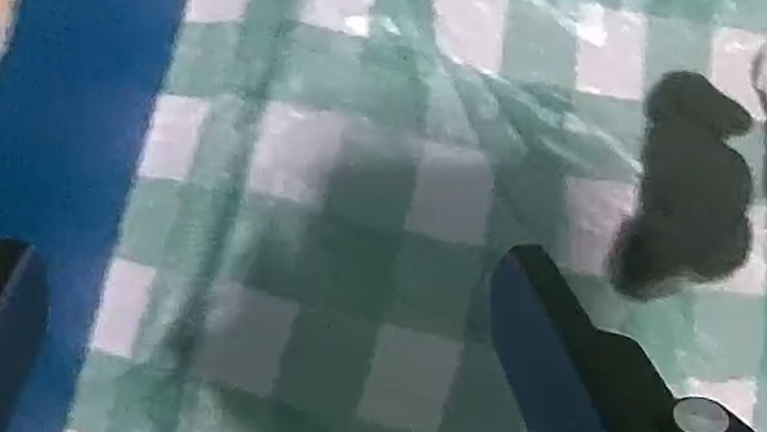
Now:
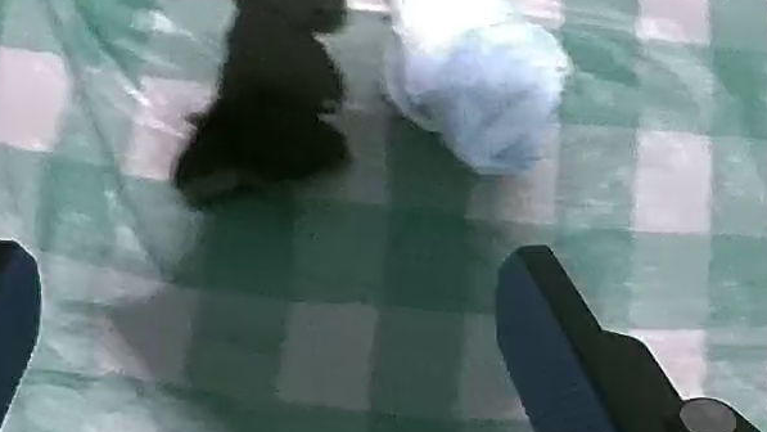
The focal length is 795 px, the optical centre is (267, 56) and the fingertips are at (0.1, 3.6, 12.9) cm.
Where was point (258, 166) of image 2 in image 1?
[696, 267]
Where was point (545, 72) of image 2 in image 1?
out of view
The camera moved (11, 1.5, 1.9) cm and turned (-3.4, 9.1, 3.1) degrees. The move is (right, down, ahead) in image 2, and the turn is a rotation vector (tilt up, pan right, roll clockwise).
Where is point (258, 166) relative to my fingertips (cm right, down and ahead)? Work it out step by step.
In image 1: (696, 267)
Lens distortion: too large to triangulate
Depth by eye ~ 22.8 cm
Right of the camera = (x - centre x) * depth / focal length = (258 - 267) * 22.8 / 795 = -0.3 cm
Down from the camera = (y - centre y) * depth / focal length = (166 - 56) * 22.8 / 795 = 3.2 cm
From the fingertips = (right, down, depth) - fingertips = (-0.3, 3.2, 22.8) - (0.1, 3.6, 12.9) = (-0.4, -0.4, 9.9) cm
Would closing now pinch that exact spot? no
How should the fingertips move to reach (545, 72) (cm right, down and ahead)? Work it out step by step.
In image 1: out of view, so can't triangulate
Depth by eye ~ 21.6 cm
Right of the camera ~ 7.9 cm
Down from the camera ~ 0.5 cm
From the fingertips = (right, down, depth) - fingertips = (7.9, 0.5, 21.6) - (0.1, 3.6, 12.9) = (7.8, -3.1, 8.7) cm
Would closing now pinch that exact spot? no
